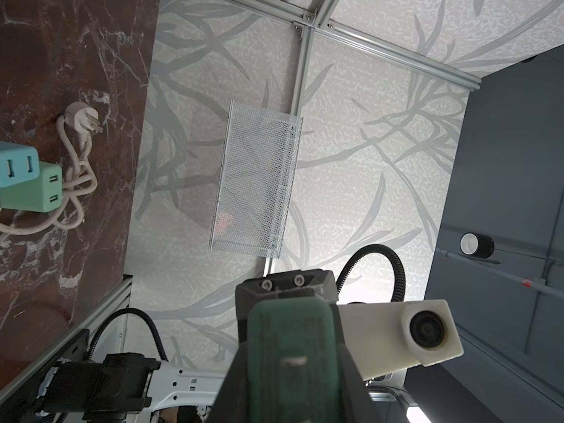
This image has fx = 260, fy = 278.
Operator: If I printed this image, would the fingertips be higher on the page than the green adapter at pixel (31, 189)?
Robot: No.
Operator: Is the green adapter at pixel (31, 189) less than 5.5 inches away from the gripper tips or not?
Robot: No.
